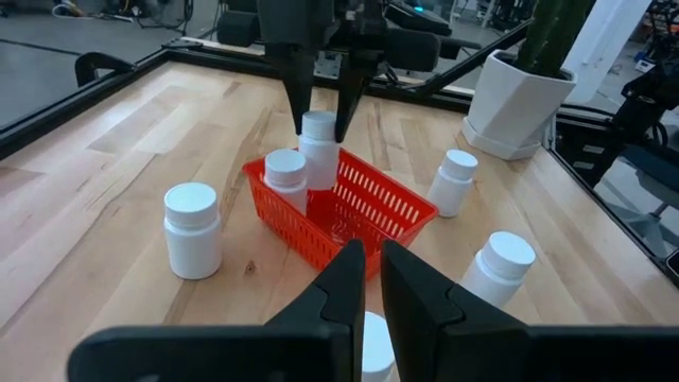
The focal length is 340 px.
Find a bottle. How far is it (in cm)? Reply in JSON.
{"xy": [192, 213], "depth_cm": 23.6}
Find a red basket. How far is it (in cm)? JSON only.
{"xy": [368, 210], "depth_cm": 35.8}
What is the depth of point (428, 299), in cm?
6.7
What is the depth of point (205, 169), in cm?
39.7
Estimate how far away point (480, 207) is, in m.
0.43
